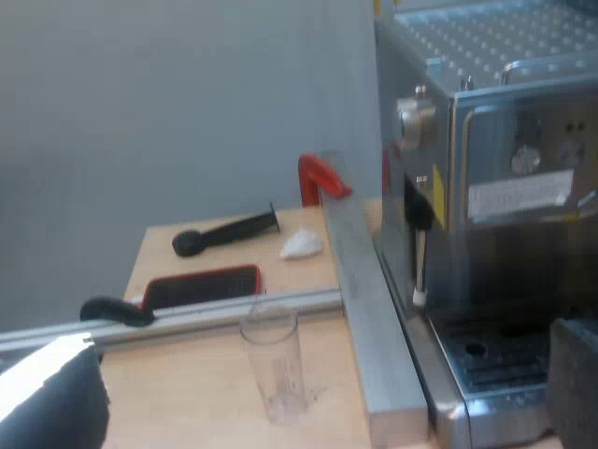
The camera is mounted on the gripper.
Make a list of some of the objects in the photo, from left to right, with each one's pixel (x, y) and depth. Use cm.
1. black clamp handle: [107, 308]; 65.8 cm
2. metal bar: [181, 320]; 65.4 cm
3. smartphone with red case: [226, 282]; 72.7 cm
4. clear plastic cup: [270, 334]; 53.0 cm
5. white crumpled paper: [305, 242]; 77.3 cm
6. red clamp: [314, 172]; 85.6 cm
7. metal bar: [396, 410]; 48.3 cm
8. metal bar: [421, 236]; 50.8 cm
9. silver espresso machine: [489, 236]; 53.3 cm

